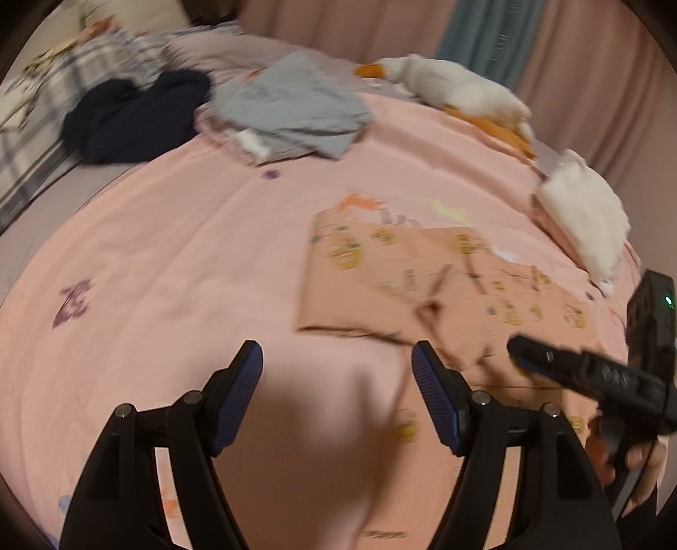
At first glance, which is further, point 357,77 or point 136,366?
point 357,77

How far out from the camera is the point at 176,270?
0.658ft

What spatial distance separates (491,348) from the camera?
21.3 cm

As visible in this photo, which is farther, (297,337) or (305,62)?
(305,62)

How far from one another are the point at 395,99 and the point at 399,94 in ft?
1.13

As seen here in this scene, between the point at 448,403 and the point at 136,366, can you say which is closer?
the point at 448,403

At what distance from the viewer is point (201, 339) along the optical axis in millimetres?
170

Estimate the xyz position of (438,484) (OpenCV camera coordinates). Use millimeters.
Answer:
(70, 146, 129)

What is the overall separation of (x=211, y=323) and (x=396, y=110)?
497 mm

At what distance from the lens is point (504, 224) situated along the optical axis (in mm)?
389

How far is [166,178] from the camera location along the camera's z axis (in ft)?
0.93

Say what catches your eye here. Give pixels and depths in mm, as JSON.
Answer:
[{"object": "pink bedsheet", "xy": [168, 255], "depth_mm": 209}, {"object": "grey clothes", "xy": [292, 109], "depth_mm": 366}]

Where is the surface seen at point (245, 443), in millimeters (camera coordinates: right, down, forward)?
(-59, 106, 132)

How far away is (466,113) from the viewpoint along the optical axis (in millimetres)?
510

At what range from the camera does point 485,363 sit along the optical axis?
201 millimetres

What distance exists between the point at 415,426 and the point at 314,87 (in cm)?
52.4

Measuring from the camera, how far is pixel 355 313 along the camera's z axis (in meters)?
0.21

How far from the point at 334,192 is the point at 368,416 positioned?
266 millimetres
